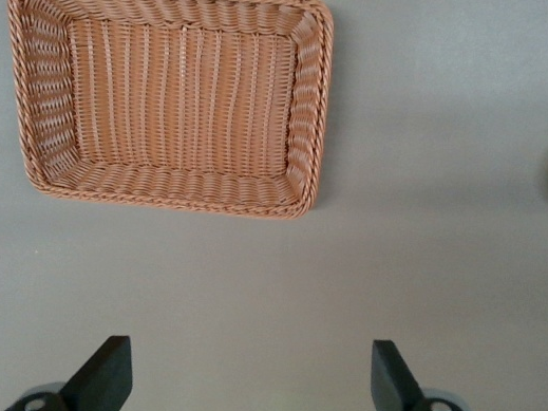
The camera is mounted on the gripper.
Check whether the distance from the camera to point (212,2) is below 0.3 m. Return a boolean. false
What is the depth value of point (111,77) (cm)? 50.5 cm
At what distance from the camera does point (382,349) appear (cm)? 14.0 cm
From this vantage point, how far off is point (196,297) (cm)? 59.3 cm
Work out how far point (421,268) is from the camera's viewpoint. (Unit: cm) 57.1 cm
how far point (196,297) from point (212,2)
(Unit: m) 0.386 m
